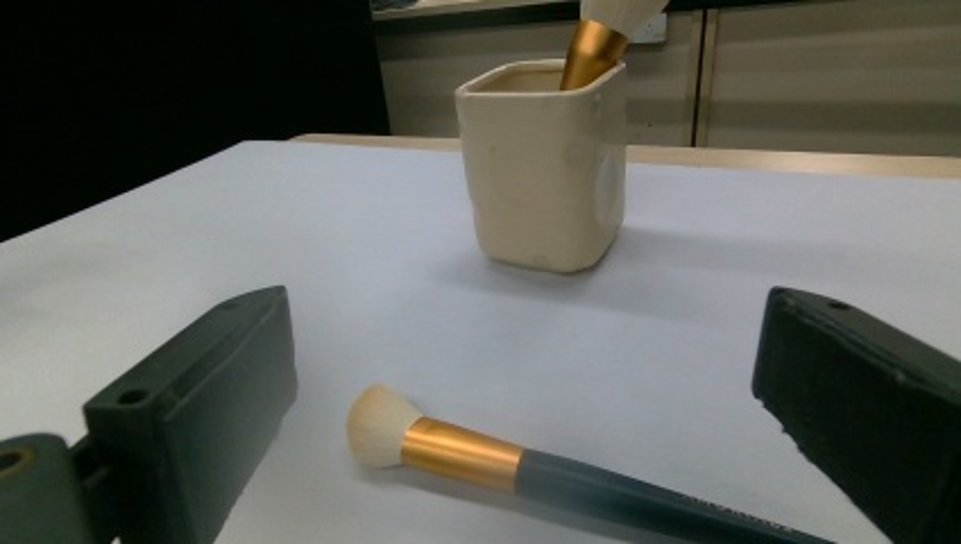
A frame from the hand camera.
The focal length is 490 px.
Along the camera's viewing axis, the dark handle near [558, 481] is 17.0 cm out.
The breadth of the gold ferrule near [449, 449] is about 1.7 cm.
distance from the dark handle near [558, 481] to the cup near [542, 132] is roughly 16.3 cm
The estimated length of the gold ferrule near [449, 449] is 4.5 cm.
